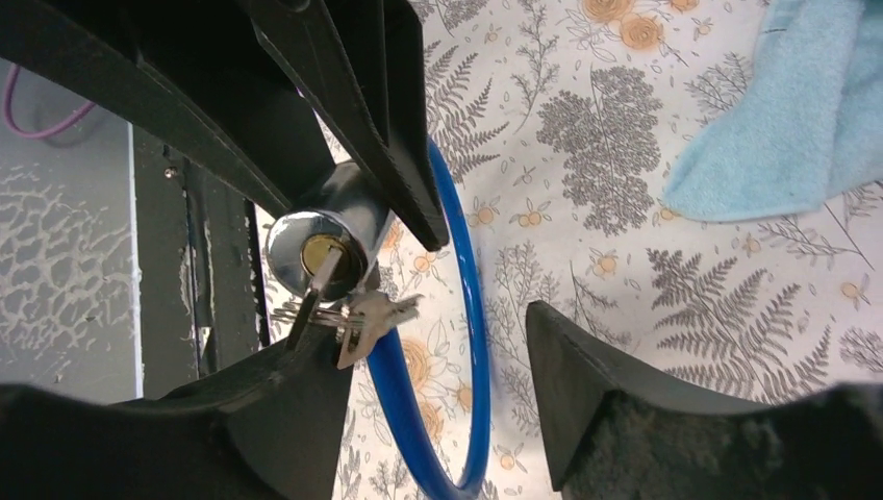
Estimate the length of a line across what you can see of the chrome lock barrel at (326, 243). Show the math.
Real size ≈ 3.4 cm
Edge pixels: (282, 285), (379, 196)
Size in pixels = √((379 - 282)² + (285 - 196)²) = 132 px
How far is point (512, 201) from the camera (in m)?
0.339
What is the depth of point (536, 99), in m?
0.352
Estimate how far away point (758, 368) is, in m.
0.273
